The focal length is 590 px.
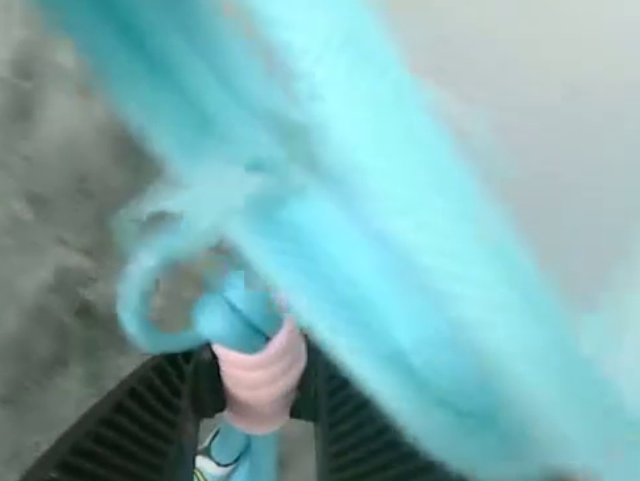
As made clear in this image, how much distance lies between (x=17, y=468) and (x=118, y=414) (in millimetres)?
80

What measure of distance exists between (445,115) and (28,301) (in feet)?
0.421

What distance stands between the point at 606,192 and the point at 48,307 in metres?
0.162

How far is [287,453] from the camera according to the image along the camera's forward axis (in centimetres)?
15.7

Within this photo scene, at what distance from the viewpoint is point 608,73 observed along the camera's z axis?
181 millimetres

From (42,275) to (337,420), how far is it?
0.328 ft

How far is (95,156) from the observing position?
165mm

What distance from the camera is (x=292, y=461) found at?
15.7cm

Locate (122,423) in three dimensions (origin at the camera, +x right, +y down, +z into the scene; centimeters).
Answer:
(-3.3, 3.0, 9.7)

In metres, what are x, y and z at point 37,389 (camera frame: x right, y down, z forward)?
(-0.076, 0.040, 0.157)

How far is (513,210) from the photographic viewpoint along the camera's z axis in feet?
0.576

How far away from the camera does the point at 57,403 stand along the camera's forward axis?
0.515ft

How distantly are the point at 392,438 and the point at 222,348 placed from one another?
3.9 centimetres

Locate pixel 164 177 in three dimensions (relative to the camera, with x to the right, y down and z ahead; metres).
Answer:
(-0.044, -0.018, 0.165)

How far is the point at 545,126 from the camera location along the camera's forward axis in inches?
7.01

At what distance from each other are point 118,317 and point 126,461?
7.6cm

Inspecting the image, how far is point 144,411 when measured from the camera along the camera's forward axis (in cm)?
10.1

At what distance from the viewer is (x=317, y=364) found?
120 millimetres
